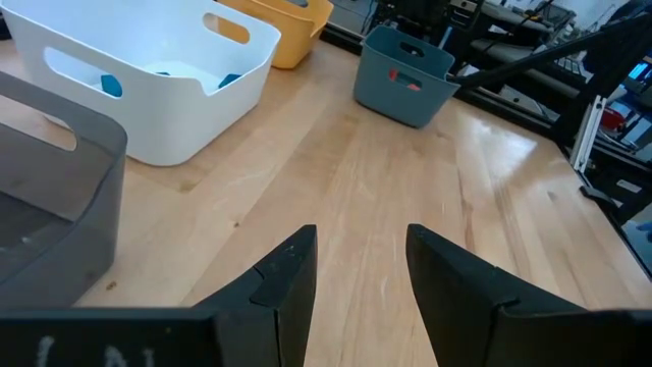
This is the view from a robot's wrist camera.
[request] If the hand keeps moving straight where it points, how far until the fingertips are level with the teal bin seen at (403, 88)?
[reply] 35.9 cm.
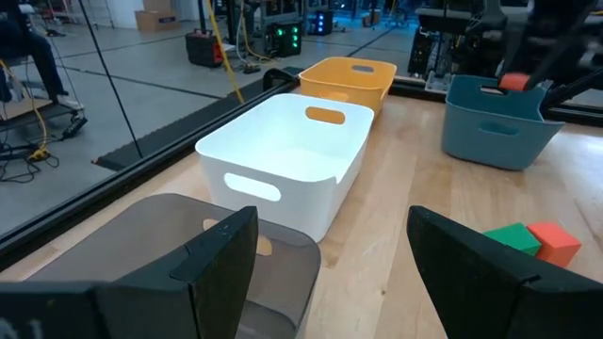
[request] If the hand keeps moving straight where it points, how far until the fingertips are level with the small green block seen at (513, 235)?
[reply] 14.7 cm.
